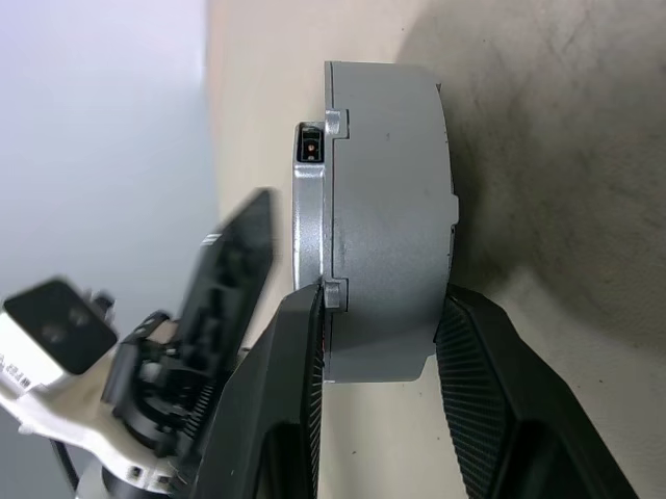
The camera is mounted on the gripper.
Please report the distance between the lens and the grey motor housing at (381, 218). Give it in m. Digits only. 0.082
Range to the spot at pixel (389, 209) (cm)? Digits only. 8.2
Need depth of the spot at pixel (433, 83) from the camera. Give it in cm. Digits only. 9.3
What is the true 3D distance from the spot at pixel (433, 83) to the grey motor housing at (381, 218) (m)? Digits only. 0.036
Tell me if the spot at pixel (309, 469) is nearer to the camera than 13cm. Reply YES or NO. YES
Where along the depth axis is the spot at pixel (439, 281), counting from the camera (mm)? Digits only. 83
